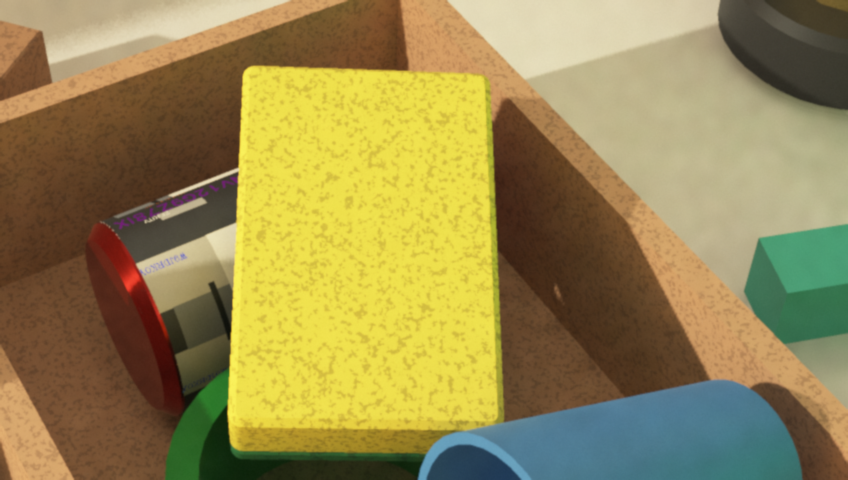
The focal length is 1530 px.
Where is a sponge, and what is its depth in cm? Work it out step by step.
Pixel: (363, 265)
Edges: (365, 460), (370, 70)
Size in the image = √((370 - 365)² + (460 - 70)²) = 390 px
Physical size ≈ 11.5 cm
Distance = focal length · physical size / size in the image = 1530 · 11.5 / 390 = 45.1 cm
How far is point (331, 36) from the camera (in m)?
0.542
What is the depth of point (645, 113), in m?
0.611
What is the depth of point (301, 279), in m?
0.422
